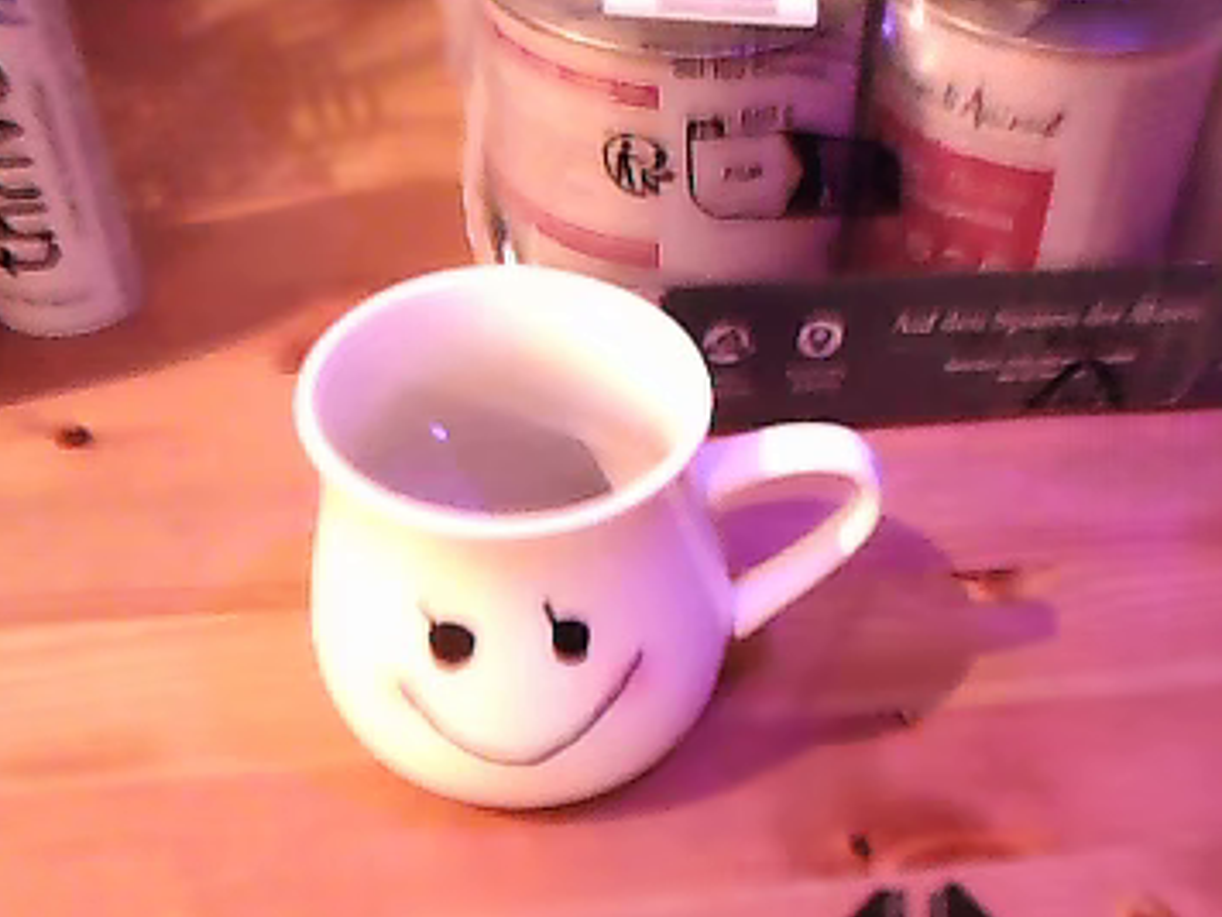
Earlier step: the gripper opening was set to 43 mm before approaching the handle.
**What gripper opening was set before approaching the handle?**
43 mm

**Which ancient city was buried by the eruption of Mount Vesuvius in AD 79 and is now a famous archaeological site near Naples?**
Pompeii

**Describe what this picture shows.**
A white mug with a smiling face stands on a wooden surface, with packaged cans behind it and part of a white container with dark lettering at the left.

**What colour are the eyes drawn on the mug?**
Black

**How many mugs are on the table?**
There is one mug.

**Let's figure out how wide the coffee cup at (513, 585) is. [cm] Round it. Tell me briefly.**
Roughly 11 cm.

